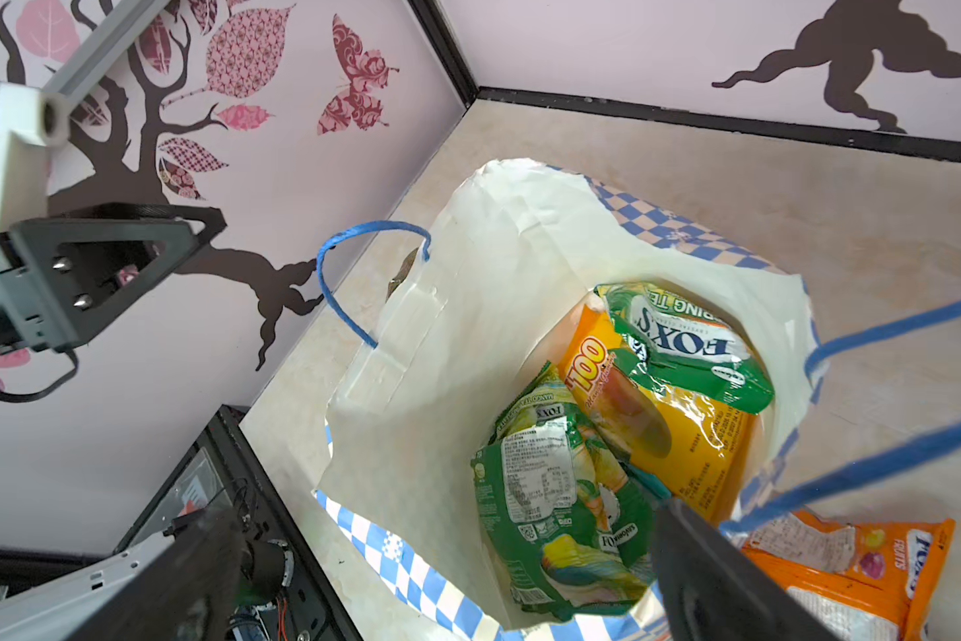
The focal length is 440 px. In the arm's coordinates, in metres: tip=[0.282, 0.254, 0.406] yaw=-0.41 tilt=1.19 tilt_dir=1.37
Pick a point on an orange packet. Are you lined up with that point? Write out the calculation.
Orange packet: at (860, 575)
Going straight down, the gripper lands at: (666, 626)
Offset right in the picture ~ 0.131 m
Offset up in the picture ~ 0.021 m
Picture right, in the arm's axes = (cos(yaw), sin(yaw)) = (cos(-0.41), sin(-0.41)) = (0.917, -0.399)
Picture up, in the arm's axes = (-sin(yaw), cos(yaw)) = (0.399, 0.917)
Move = offset right * picture right + offset up * picture up = 0.131 * (0.917, -0.399) + 0.021 * (0.399, 0.917) = (0.129, -0.033) m
Target = tip + move = (0.282, 0.254) + (0.129, -0.033) = (0.411, 0.221) m
Distance to move = sqrt(0.129**2 + (-0.033)**2) = 0.133 m
Lined up (within 0.02 m)? 0.133 >= 0.02, so no
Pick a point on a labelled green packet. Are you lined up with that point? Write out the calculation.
Labelled green packet: at (688, 352)
Going straight down, the gripper lands at: (666, 626)
Offset right in the picture ~ 0.074 m
Offset up in the picture ~ 0.149 m
Picture right, in the arm's axes = (cos(yaw), sin(yaw)) = (cos(-0.41), sin(-0.41)) = (0.917, -0.399)
Picture up, in the arm's axes = (-sin(yaw), cos(yaw)) = (0.399, 0.917)
Move = offset right * picture right + offset up * picture up = 0.074 * (0.917, -0.399) + 0.149 * (0.399, 0.917) = (0.127, 0.107) m
Target = tip + move = (0.282, 0.254) + (0.127, 0.107) = (0.409, 0.361) m
Distance to move = sqrt(0.127**2 + 0.107**2) = 0.166 m
Lined up (within 0.02 m)? 0.166 >= 0.02, so no
